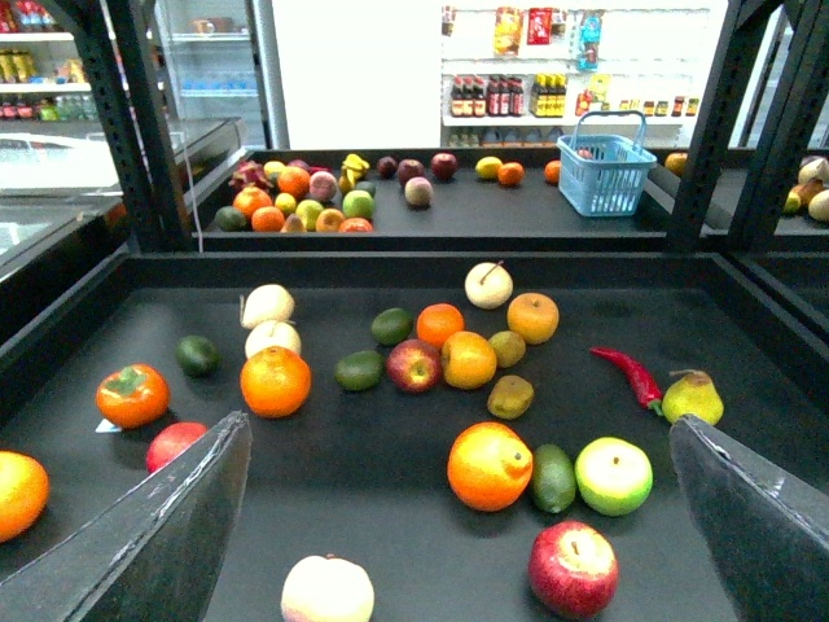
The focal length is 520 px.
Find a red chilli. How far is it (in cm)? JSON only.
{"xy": [640, 376], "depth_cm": 76.3}
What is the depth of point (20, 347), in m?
0.752
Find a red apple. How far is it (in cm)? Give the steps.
Location: (570, 568)
Edges: (529, 569), (618, 569)
Apparent span = 618 - 529 = 89 px
Physical span ≈ 8.1 cm
Depth = focal length × physical span / apparent span = 520 × 8.1 / 89 = 47.3 cm
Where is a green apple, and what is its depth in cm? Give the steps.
Location: (612, 476)
Edges: (574, 476), (653, 476)
Apparent span = 653 - 574 = 79 px
Physical span ≈ 8.5 cm
Depth = focal length × physical span / apparent span = 520 × 8.5 / 79 = 55.9 cm
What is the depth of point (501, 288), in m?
0.949
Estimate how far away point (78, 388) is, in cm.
78.6
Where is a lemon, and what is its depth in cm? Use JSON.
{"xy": [488, 169], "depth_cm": 168.1}
